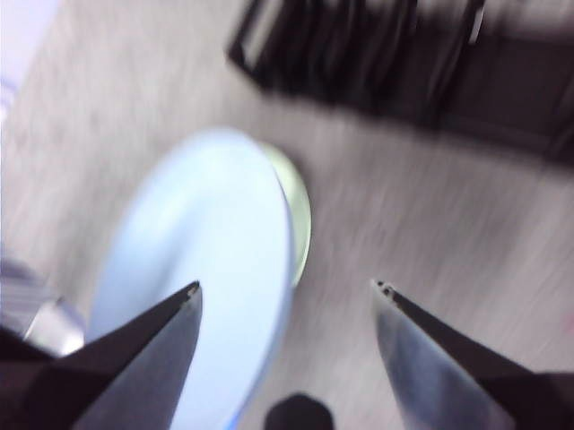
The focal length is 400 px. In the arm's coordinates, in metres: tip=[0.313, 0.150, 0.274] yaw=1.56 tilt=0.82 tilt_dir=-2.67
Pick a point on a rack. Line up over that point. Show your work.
Rack: pixel (385, 63)
Spot straight below the gripper: (430, 340)
Gap right in the picture ≈ -0.009 m
Gap up in the picture ≈ 0.250 m
Picture right, in the arm's axes = (cos(yaw), sin(yaw)) = (cos(1.56), sin(1.56)) = (0.011, 1.000)
Picture up, in the arm's axes = (-sin(yaw), cos(yaw)) = (-1.000, 0.011)
Move = gap right * picture right + gap up * picture up = -0.009 * (0.011, 1.000) + 0.250 * (-1.000, 0.011) = (-0.250, -0.006) m
Target = tip + move = (0.313, 0.150) + (-0.250, -0.006) = (0.063, 0.144) m
Length of the move = sqrt((-0.250)^2 + (-0.006)^2) = 0.250 m
Lined up before the move (within 0.02 m)? 0.250 >= 0.02, so no
